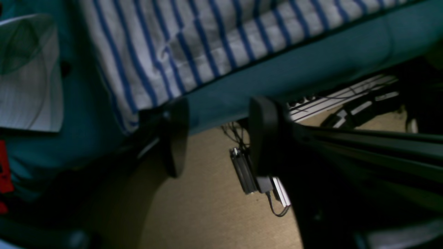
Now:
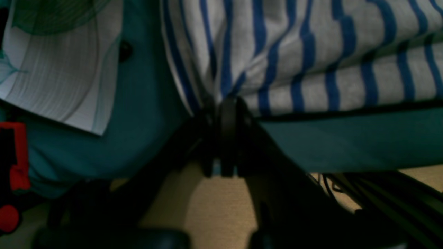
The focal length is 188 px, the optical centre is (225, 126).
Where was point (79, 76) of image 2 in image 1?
[36, 94]
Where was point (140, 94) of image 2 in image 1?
[82, 95]
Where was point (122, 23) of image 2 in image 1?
[59, 51]
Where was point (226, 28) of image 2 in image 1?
[124, 37]
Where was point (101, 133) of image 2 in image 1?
[58, 130]
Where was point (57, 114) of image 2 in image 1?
[23, 125]
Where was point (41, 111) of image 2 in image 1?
[11, 126]
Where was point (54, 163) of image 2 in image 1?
[27, 164]
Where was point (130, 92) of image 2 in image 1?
[75, 96]
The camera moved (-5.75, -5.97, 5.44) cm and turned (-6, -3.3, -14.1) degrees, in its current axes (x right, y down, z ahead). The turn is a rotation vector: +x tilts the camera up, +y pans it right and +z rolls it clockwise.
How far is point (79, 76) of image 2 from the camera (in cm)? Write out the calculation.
In image 1: (36, 94)
Lens distortion: small
Corrected for the turn = (36, 94) rotated by (6, 3.3, 14.1) degrees = (66, 32)
Disparity in y = 32 − 76 = -44 px
Pixels from centre = 32 − 126 = -94 px
Depth = (focal length × move down − pixels from centre × move ahead) / disparity = (188 × (-5.97) − (-94) × 5.44) / (-44) = (-1122.36 − (-511.36)) / (-44) = -611 / (-44) = 13.9 cm
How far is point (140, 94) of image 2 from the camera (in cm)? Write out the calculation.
In image 1: (82, 95)
Lens distortion: small
Corrected for the turn = (82, 95) rotated by (6, 3.3, 14.1) degrees = (108, 43)
Disparity in y = 43 − 94 = -51 px
Pixels from centre = 43 − 126 = -83 px
Depth = (focal length × move down − pixels from centre × move ahead) / disparity = (188 × (-5.97) − (-83) × 5.44) / (-51) = (-1122.36 − (-451.52)) / (-51) = -670.84 / (-51) = 13.2 cm
